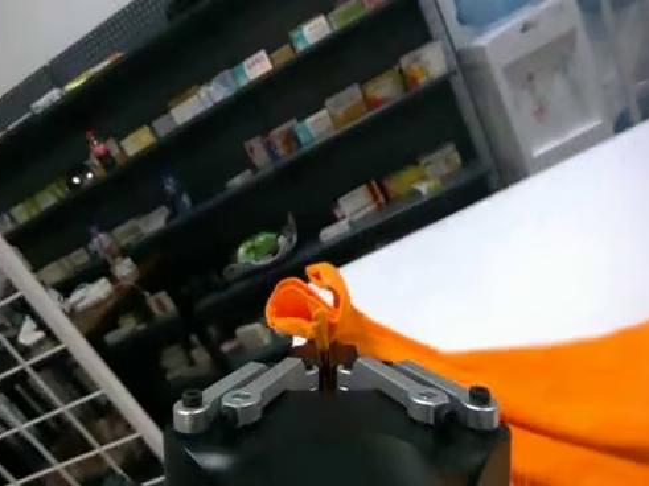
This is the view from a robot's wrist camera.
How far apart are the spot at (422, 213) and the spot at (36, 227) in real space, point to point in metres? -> 1.82
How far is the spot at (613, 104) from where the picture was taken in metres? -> 1.63
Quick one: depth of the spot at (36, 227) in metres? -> 2.02
